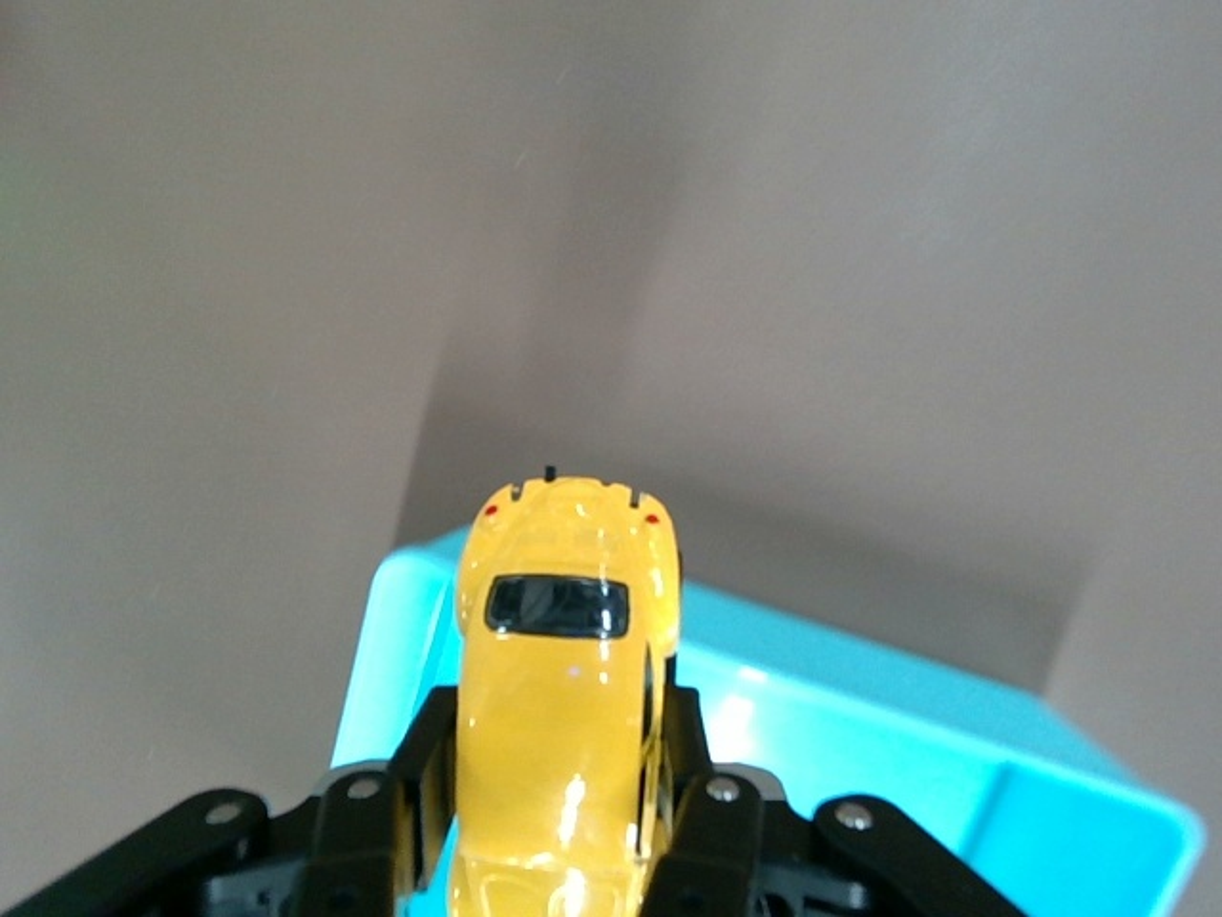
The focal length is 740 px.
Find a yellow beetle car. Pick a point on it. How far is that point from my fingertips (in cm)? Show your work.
Where the fingertips would meet: at (566, 730), depth ≈ 16.4 cm
Yellow beetle car: at (569, 558), depth ≈ 14.0 cm
Forward = object depth − fingertip depth = 14.0 − 16.4 = -2.4 cm
Right of the fingertips ≈ 0.2 cm
Down from the fingertips ≈ -4.1 cm
Distance = √(forward² + right² + down²) = √((-2.4)² + 0.2² + (-4.1)²) = 4.8 cm
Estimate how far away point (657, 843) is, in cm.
13.7
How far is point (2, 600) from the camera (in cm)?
42.3
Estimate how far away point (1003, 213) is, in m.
0.332
